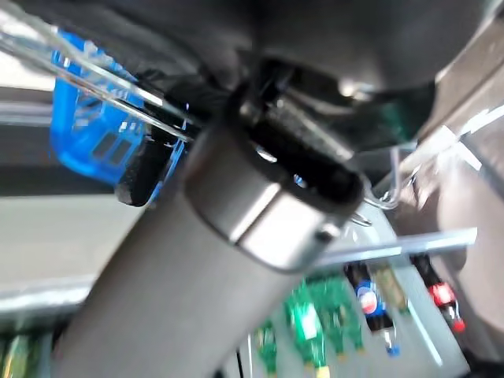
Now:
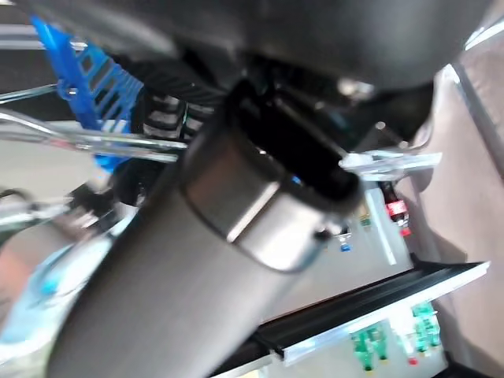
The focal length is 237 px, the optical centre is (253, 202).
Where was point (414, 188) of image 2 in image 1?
[448, 267]
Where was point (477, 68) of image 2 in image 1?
[490, 146]
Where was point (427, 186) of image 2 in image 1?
[464, 264]
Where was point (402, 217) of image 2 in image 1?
[453, 306]
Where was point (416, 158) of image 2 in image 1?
[452, 235]
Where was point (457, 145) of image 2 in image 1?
[486, 220]
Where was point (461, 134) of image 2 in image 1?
[488, 208]
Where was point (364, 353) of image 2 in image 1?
out of view
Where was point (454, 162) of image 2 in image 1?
[488, 238]
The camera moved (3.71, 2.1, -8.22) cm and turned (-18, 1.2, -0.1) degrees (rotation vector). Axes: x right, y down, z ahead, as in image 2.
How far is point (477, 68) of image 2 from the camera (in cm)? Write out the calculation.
Match in image 1: (490, 146)
Lens distortion: too large to triangulate
Estimated depth: about 88.6 cm
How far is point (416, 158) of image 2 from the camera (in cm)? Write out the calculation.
Match in image 1: (452, 235)
Lens distortion: small
Without the rotation = (452, 235) rotated by (18, -1.2, 0.1) degrees = (445, 160)
Parallax in x = 445 - 416 = 29 px
Pixels from centre = 445 - 253 = 192 px
Depth = (focal length * move right - pixels from centre * move ahead) / parallax = (237 * 3.71 - 192 * (-8.22)) / 29 = (879.27 - (-1578.24)) / 29 = 2457.51 / 29 = 84.7 cm
